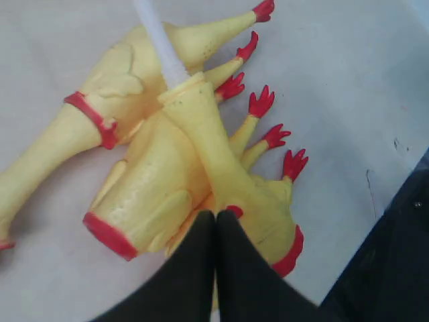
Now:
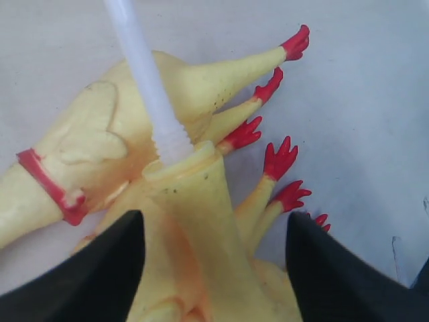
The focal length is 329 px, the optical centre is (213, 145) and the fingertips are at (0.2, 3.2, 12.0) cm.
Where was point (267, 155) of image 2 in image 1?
[251, 102]
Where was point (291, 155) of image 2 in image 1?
[269, 99]
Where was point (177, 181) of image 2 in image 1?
[181, 95]
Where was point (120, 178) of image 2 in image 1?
[139, 114]
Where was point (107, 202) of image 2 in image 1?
[130, 136]
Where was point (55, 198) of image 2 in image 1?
[97, 123]
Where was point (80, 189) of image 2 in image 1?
[112, 118]
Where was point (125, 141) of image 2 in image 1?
[142, 81]
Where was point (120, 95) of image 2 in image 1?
[136, 51]
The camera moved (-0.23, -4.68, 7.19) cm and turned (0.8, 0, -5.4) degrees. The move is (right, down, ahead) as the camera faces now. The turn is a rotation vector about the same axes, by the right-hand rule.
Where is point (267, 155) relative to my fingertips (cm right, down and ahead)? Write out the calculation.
In image 1: (251, 102)
Lens distortion: small
With the camera's turn undone = (251, 102) rotated by (-0.8, 0, 5.4) degrees = (255, 110)
Parallax in y = 110 - 155 = -45 px
Pixels from centre = 110 - 145 = -35 px
Depth = (focal length · move down - pixels from centre · move ahead) / parallax = (329 · (-4.68) - (-35) · 7.19) / (-45) = (-1539.72 - (-251.65)) / (-45) = -1288.07 / (-45) = 28.6 cm
Right of the camera = (x - centre x) · depth / focal length = (267 - 213) · 28.6 / 329 = 4.7 cm
Down from the camera = (y - centre y) · depth / focal length = (155 - 145) · 28.6 / 329 = 0.9 cm
Offset = (right, down, depth) - fingertips = (4.7, 0.9, 28.6) - (0.2, 3.2, 12.0) = (4.5, -2.3, 16.6) cm
Between the fingers? no
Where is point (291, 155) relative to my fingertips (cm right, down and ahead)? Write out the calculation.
In image 1: (269, 99)
Lens distortion: small
With the camera's turn undone = (269, 99) rotated by (-0.8, 0, 5.4) degrees = (273, 109)
Parallax in y = 109 - 155 = -46 px
Pixels from centre = 109 - 145 = -36 px
Depth = (focal length · move down - pixels from centre · move ahead) / parallax = (329 · (-4.68) - (-36) · 7.19) / (-46) = (-1539.72 - (-258.84)) / (-46) = -1280.88 / (-46) = 27.8 cm
Right of the camera = (x - centre x) · depth / focal length = (291 - 213) · 27.8 / 329 = 6.6 cm
Down from the camera = (y - centre y) · depth / focal length = (155 - 145) · 27.8 / 329 = 0.8 cm
Offset = (right, down, depth) - fingertips = (6.6, 0.8, 27.8) - (0.2, 3.2, 12.0) = (6.4, -2.4, 15.8) cm
Between the fingers? no
